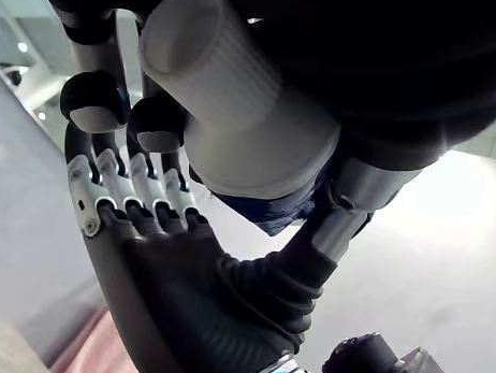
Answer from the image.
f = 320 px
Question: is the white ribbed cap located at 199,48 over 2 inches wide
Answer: No

